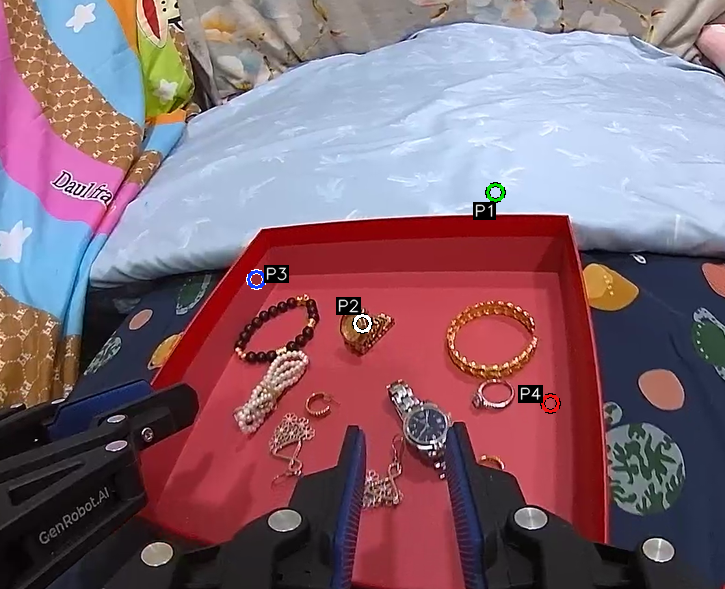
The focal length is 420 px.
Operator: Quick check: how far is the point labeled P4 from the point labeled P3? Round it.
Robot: 23 cm
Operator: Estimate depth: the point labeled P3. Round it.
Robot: 33 cm
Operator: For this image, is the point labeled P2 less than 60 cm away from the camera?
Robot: yep
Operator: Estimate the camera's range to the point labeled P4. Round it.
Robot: 21 cm
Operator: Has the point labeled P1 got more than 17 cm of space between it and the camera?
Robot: yep
